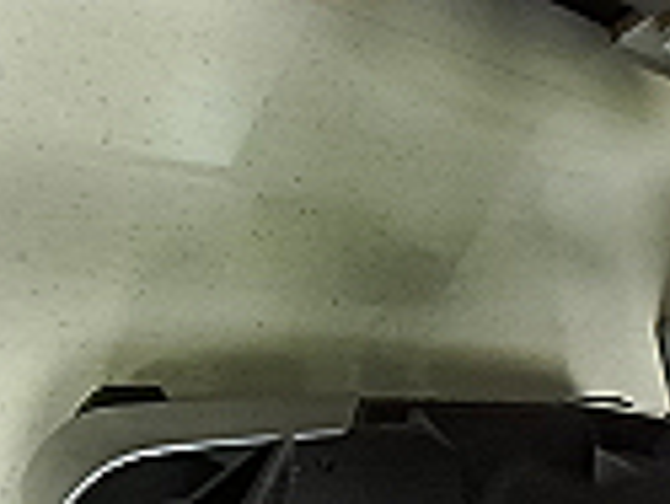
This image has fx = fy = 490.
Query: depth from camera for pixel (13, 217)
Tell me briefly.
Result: About 512 mm.
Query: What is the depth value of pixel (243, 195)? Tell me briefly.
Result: About 612 mm from the camera.
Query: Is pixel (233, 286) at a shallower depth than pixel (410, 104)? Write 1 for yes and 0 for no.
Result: 1
